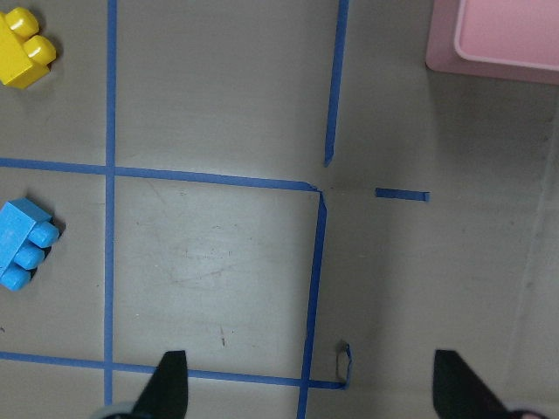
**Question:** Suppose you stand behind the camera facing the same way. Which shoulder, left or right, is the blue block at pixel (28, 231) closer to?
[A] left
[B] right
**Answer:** [A] left

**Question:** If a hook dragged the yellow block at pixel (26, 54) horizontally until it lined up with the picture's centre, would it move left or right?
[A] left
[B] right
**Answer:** [B] right

